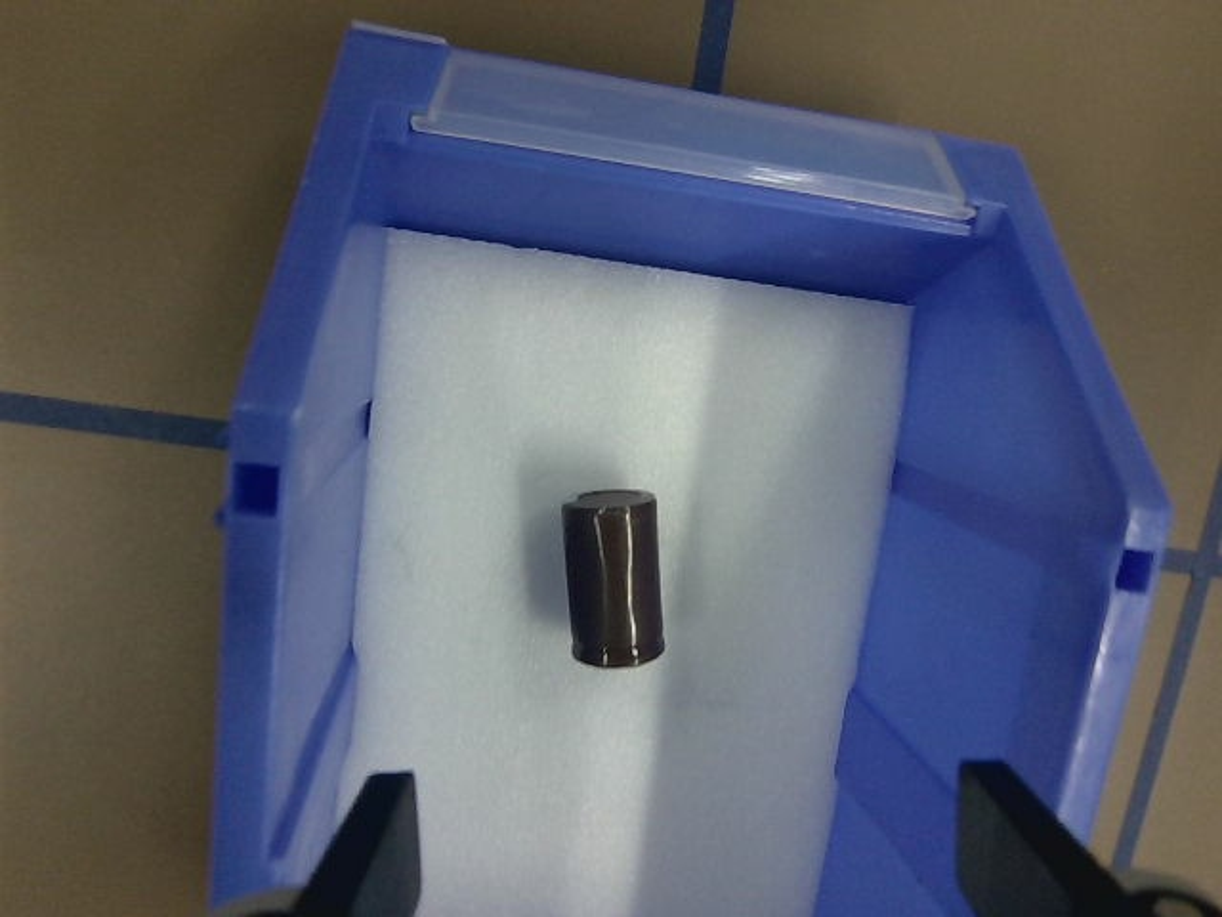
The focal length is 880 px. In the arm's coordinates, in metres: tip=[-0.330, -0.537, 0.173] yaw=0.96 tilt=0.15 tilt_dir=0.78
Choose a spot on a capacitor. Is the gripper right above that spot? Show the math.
Capacitor: pixel (611, 575)
Where the gripper would land: (601, 603)
Gap right in the image ~ 0.004 m
Gap up in the image ~ 0.009 m
Image right, in the arm's axes = (cos(yaw), sin(yaw)) = (cos(0.96), sin(0.96)) = (0.574, 0.819)
Image up, in the arm's axes = (-sin(yaw), cos(yaw)) = (-0.819, 0.574)
Move = gap right * image right + gap up * image up = 0.004 * (0.574, 0.819) + 0.009 * (-0.819, 0.574) = (-0.005, 0.008) m
Target = tip + move = (-0.330, -0.537) + (-0.005, 0.008) = (-0.335, -0.529) m
Distance to move = sqrt((-0.005)**2 + 0.008**2) = 0.009 m
Lined up (within 0.02 m)? 0.009 < 0.02, so yes
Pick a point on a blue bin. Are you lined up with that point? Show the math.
Blue bin: pixel (991, 478)
Where the gripper would land: (601, 603)
Gap right in the image ~ 0.113 m
Gap up in the image ~ 0.040 m
Image right, in the arm's axes = (cos(yaw), sin(yaw)) = (cos(0.96), sin(0.96)) = (0.574, 0.819)
Image up, in the arm's axes = (-sin(yaw), cos(yaw)) = (-0.819, 0.574)
Move = gap right * image right + gap up * image up = 0.113 * (0.574, 0.819) + 0.040 * (-0.819, 0.574) = (0.032, 0.116) m
Target = tip + move = (-0.330, -0.537) + (0.032, 0.116) = (-0.298, -0.421) m
Distance to move = sqrt(0.032**2 + 0.116**2) = 0.120 m
Lined up (within 0.02 m)? 0.120 >= 0.02, so no
